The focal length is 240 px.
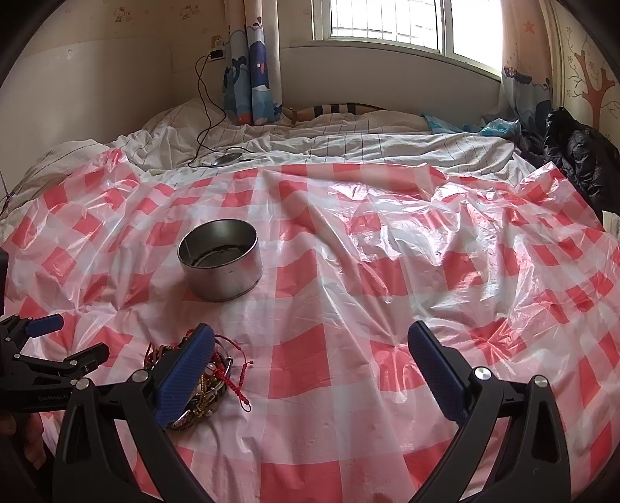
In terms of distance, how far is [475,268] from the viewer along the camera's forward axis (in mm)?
259

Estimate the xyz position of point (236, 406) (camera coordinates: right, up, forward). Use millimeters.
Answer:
(-60, -118, 158)

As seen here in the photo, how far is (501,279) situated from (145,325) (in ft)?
1.453

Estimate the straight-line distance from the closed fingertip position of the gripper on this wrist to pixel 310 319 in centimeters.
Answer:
7.6

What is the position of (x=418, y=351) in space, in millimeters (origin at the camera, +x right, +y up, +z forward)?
(48, -42, 95)

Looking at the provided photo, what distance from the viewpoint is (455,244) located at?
288 mm

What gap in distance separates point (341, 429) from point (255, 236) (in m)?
0.219

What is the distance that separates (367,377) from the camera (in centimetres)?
14.8

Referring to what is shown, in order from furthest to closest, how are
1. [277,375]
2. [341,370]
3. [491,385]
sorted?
1. [277,375]
2. [341,370]
3. [491,385]

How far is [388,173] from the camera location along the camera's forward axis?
453 mm

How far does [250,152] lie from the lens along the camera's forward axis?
69.7 centimetres

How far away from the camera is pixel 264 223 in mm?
373

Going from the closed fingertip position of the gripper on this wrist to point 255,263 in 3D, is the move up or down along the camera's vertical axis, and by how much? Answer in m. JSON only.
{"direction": "up", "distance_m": 0.032}

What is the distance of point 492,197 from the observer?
0.436 metres

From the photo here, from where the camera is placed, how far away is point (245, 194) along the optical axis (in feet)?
1.458

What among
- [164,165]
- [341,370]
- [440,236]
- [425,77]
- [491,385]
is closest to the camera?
[491,385]

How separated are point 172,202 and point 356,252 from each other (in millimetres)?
383

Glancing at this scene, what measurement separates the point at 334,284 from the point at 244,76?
0.923m

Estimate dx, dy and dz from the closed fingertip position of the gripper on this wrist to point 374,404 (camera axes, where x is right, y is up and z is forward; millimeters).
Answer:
(40, -59, 2)

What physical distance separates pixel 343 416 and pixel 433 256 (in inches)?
8.83

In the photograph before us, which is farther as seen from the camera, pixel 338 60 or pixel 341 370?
pixel 338 60

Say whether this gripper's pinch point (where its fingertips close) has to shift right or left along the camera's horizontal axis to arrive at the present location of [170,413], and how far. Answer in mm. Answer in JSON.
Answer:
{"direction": "left", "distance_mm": 50}

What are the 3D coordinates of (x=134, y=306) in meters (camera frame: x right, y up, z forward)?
(-0.232, -0.062, 0.245)

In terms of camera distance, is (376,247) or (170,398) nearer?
(170,398)

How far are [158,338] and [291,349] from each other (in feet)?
0.490

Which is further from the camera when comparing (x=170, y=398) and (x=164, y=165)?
(x=164, y=165)

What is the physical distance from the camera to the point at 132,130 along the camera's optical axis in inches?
27.66
